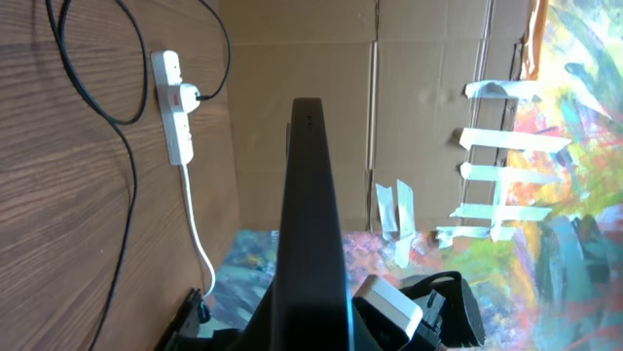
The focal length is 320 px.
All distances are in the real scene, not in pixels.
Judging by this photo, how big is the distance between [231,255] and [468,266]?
2.771ft

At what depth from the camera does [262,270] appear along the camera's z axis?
116.5 centimetres

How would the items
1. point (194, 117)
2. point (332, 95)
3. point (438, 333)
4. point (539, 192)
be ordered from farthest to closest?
1. point (539, 192)
2. point (332, 95)
3. point (194, 117)
4. point (438, 333)

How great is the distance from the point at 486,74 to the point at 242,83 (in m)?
0.711

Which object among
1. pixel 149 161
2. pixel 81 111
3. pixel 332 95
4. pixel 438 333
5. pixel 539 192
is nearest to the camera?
pixel 438 333

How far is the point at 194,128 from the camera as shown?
71.7cm

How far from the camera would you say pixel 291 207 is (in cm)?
8.3

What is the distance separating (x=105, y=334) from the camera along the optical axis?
423mm

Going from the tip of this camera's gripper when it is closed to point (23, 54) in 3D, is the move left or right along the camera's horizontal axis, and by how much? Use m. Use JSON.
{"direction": "left", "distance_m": 0.289}

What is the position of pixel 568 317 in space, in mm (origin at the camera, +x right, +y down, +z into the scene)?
(948, 523, 1162)

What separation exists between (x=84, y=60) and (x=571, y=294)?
1.540m

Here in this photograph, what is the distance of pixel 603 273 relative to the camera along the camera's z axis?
110.1cm

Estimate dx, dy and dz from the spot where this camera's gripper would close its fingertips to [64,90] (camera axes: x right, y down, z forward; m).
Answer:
(-0.286, -0.133, 0.267)

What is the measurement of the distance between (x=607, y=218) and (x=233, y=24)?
4.400 feet

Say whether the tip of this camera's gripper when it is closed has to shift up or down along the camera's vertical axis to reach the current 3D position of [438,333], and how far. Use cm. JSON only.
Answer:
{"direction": "down", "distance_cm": 7.7}

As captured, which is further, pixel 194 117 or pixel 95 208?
pixel 194 117

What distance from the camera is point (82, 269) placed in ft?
1.265

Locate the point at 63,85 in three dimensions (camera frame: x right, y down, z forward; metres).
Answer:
(-0.287, -0.105, 0.361)

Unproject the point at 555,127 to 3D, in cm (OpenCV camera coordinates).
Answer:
(73.6, -14.8, 94.9)

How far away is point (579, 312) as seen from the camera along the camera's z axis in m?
1.153

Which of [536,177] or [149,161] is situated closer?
[149,161]

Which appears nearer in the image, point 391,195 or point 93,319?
point 93,319

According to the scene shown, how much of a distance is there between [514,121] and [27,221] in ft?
3.657

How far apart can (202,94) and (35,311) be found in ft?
1.823

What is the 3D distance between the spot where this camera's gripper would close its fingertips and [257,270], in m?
1.132

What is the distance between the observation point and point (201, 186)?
29.61 inches

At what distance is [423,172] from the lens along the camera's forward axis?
100.5 centimetres
